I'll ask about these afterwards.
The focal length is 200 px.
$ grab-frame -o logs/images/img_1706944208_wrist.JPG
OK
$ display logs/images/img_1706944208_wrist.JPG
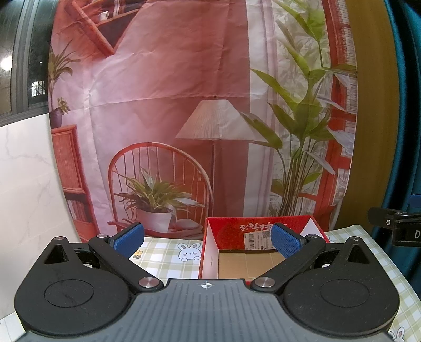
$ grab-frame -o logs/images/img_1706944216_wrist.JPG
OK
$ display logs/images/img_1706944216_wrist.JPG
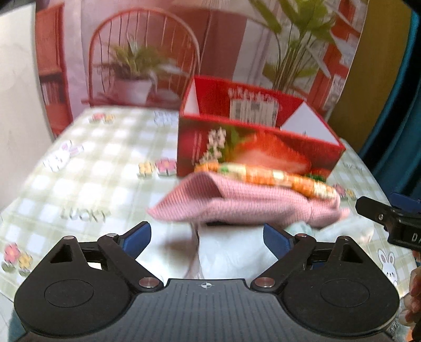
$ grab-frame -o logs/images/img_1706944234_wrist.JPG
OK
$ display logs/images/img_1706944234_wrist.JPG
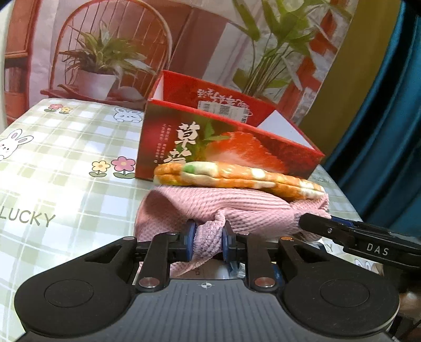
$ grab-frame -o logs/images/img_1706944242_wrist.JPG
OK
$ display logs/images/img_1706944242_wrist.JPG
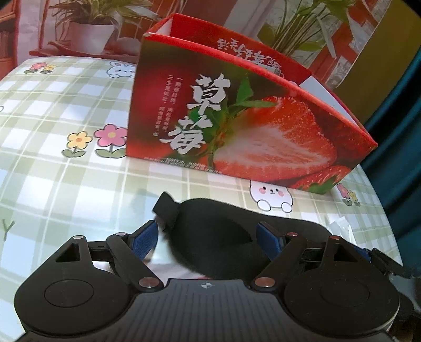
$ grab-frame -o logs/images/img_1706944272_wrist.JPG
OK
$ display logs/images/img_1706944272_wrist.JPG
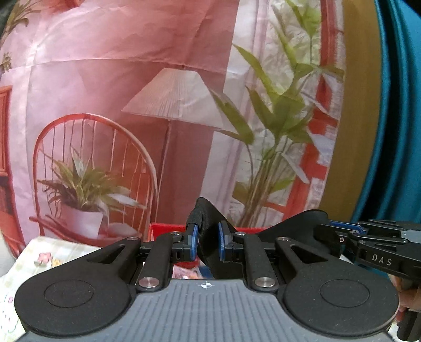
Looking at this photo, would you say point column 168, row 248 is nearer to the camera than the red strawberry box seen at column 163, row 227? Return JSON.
{"answer": true}

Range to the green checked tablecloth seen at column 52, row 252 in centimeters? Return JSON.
{"answer_cm": 33.8}

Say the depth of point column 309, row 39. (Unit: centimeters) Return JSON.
{"answer_cm": 41.3}

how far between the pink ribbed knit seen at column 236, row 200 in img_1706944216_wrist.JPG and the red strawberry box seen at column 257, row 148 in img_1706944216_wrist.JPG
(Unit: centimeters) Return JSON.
{"answer_cm": 13.5}

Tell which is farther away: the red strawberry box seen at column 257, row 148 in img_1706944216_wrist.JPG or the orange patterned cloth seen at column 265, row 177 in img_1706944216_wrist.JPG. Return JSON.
{"answer": "red strawberry box"}

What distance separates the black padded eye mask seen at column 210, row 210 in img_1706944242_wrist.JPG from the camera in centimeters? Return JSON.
{"answer_cm": 17.2}

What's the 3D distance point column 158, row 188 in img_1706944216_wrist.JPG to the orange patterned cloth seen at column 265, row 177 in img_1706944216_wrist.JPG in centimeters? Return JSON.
{"answer_cm": 19.5}

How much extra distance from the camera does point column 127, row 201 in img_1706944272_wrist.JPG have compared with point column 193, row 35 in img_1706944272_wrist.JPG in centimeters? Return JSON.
{"answer_cm": 9.6}

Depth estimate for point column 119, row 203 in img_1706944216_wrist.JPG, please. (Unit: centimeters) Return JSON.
{"answer_cm": 30.2}

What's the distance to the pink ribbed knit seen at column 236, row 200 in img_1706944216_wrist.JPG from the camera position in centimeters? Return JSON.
{"answer_cm": 20.5}

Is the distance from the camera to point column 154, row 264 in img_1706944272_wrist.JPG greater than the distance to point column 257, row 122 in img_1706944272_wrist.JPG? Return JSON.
{"answer": false}

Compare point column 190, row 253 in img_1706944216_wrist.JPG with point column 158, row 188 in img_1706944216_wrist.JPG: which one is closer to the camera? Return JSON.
{"answer": "point column 190, row 253 in img_1706944216_wrist.JPG"}

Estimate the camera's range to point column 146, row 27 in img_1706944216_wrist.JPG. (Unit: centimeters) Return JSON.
{"answer_cm": 43.6}

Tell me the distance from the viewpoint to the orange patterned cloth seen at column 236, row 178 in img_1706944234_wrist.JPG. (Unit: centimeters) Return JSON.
{"answer_cm": 17.3}

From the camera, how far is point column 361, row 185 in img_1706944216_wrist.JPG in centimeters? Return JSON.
{"answer_cm": 43.4}

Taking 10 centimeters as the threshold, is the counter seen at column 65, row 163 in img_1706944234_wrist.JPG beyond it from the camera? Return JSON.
{"answer": true}

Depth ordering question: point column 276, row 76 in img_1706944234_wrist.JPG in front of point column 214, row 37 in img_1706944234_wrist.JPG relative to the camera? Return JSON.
{"answer": false}

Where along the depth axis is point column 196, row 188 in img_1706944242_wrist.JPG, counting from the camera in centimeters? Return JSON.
{"answer_cm": 20.6}

